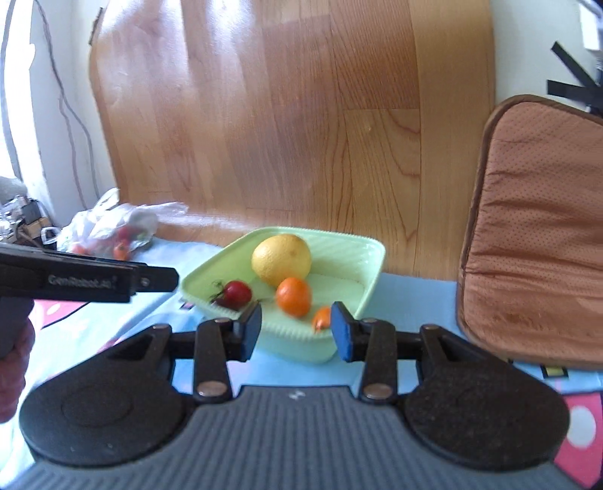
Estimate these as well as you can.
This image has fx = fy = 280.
<question>Less than 18 inches from the camera: is that where the point at 427,268 is?</question>
<answer>yep</answer>
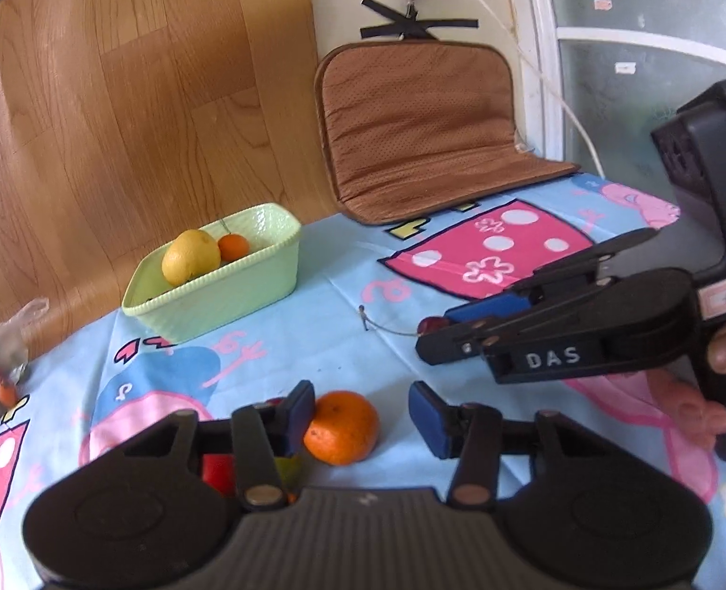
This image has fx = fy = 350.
<question>Less than 20 inches from the camera: is that where the point at 174,61 is?</question>
<answer>yep</answer>
